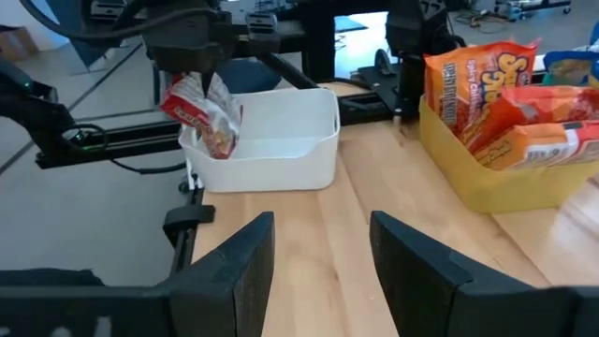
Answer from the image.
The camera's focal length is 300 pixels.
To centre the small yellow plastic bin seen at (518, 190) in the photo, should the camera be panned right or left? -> Right
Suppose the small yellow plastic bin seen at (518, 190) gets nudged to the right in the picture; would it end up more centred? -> No
